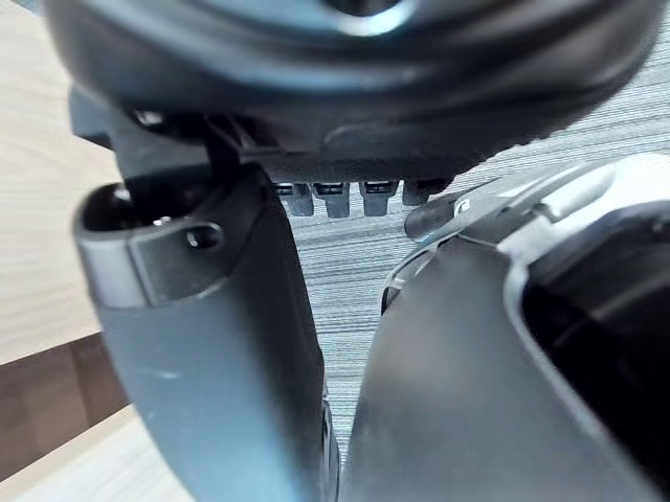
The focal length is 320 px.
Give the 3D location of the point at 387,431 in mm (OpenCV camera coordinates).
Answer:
(10, 38, 69)

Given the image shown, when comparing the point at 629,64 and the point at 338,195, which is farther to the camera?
the point at 338,195

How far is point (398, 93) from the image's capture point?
1.97 inches

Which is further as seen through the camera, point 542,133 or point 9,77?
point 9,77

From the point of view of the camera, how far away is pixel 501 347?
62 millimetres

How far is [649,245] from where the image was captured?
6.3 cm

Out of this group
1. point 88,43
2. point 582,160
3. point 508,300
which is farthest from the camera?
point 582,160

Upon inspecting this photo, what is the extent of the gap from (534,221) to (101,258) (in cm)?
9.1

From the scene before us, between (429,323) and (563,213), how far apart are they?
4.3 centimetres

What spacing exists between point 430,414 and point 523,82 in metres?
0.062

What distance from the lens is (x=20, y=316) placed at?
36.1cm

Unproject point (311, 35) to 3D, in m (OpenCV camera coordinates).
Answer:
(-0.004, -0.029, 0.042)

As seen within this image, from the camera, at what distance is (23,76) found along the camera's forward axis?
39.1cm

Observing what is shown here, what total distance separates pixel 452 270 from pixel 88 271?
3.18 inches

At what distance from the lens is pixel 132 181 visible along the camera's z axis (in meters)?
0.051

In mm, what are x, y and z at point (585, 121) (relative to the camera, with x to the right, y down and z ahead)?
(410, -225, 531)

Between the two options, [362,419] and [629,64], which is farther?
[362,419]

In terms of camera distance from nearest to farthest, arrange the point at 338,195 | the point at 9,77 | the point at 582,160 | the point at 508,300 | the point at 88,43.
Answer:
the point at 88,43 → the point at 508,300 → the point at 338,195 → the point at 9,77 → the point at 582,160

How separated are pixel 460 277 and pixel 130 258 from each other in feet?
0.236

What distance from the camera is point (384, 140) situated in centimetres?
6.1

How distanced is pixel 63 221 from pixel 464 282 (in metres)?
0.535

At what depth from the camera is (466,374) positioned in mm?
63

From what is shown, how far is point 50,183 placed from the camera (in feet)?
1.356
